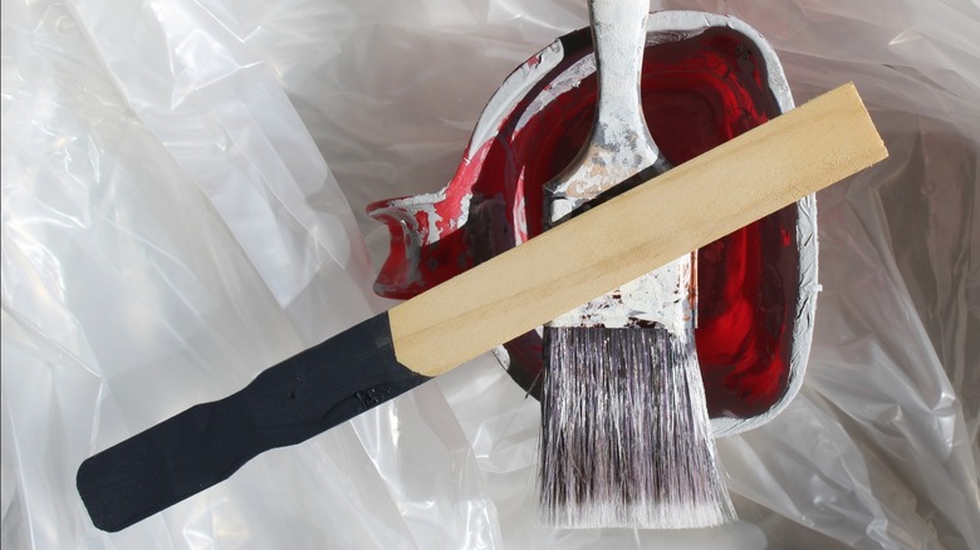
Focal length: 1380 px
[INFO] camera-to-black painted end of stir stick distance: 462 mm.
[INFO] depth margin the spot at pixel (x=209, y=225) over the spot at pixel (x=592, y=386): 72 mm.
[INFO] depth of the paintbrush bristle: 478 mm.
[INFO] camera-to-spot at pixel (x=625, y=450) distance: 477 mm.
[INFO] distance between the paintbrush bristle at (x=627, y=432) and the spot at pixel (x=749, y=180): 107 mm.
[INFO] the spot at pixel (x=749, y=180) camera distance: 418 mm.
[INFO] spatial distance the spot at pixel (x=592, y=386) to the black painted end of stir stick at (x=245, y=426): 119 mm.
